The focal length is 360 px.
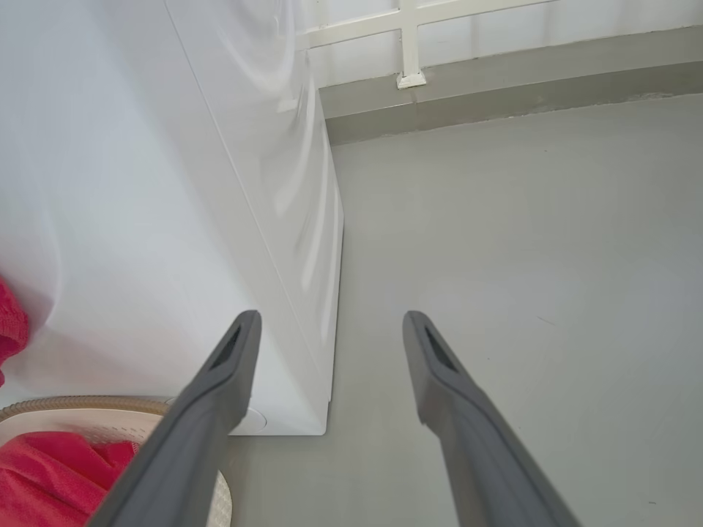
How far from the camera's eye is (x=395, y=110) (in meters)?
0.93

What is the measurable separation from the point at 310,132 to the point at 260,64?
177mm

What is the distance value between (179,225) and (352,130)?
2.761ft

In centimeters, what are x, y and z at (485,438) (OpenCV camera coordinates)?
(2.3, 3.1, 6.5)

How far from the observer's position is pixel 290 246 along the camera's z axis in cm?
33.5

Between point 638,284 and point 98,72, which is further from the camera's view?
point 638,284

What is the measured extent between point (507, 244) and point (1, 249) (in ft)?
2.10

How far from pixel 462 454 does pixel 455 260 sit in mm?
569

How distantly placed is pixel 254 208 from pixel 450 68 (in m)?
1.02

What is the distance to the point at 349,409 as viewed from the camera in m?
0.45

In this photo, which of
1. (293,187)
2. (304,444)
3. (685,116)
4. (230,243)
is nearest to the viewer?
(230,243)

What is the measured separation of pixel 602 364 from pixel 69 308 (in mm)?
556

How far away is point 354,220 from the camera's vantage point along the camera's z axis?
73.3 cm

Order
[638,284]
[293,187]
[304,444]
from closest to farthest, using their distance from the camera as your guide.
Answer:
[293,187], [304,444], [638,284]

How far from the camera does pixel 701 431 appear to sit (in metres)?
0.38

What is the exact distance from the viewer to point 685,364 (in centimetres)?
43.3

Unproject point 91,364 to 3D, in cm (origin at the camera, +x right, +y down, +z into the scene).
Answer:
(-24.1, 9.5, 31.0)

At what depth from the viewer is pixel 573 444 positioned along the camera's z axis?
0.39m

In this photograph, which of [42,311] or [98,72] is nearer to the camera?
[98,72]

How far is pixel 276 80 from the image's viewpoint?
0.33m

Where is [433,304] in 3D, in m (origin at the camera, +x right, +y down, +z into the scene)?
(0.123, 0.062, 0.552)

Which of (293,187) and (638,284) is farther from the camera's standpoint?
(638,284)

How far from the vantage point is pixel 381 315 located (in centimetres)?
55.3
